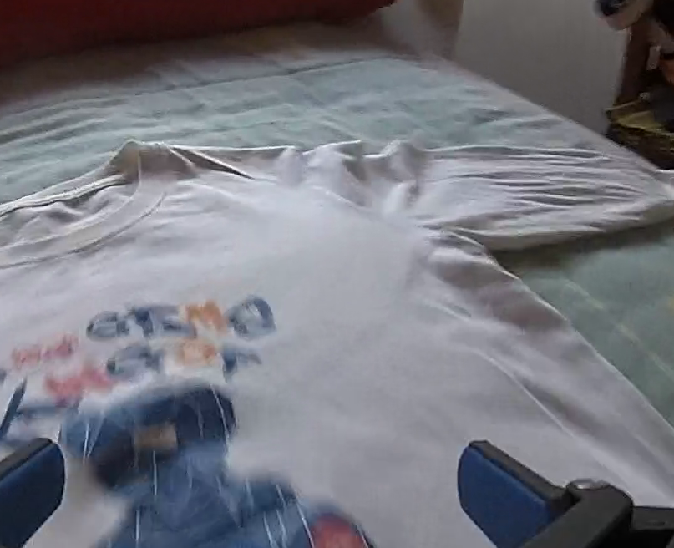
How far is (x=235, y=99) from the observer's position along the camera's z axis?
0.528 metres

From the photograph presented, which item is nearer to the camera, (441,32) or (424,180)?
(424,180)

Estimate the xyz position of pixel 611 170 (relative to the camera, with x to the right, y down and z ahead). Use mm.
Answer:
(250, -93, 518)

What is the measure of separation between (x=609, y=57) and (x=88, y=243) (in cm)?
150.0

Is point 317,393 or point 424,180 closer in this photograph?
point 317,393

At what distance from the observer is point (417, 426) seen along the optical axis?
0.247m

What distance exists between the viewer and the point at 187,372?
251 mm

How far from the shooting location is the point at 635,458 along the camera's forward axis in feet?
0.831

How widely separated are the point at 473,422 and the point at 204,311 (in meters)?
0.131

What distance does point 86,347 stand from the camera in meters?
0.254

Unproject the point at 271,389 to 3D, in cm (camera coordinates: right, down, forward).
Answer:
(-2.7, 4.7, 25.0)

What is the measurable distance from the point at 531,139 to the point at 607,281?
0.218 metres

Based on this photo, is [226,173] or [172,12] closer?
[226,173]

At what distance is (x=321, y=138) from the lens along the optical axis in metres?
0.481

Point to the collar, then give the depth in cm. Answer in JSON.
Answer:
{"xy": [135, 192], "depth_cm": 36.2}

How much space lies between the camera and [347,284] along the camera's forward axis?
316 mm

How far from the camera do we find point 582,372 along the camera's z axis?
29.2 cm

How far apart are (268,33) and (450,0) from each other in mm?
1372
